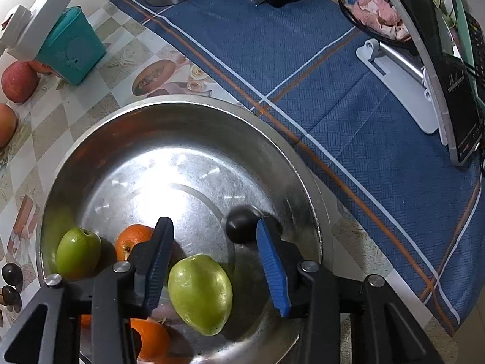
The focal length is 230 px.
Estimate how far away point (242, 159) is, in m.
0.168
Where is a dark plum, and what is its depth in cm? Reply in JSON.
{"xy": [242, 225], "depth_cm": 14.0}
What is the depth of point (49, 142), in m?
0.236
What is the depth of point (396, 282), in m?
0.113
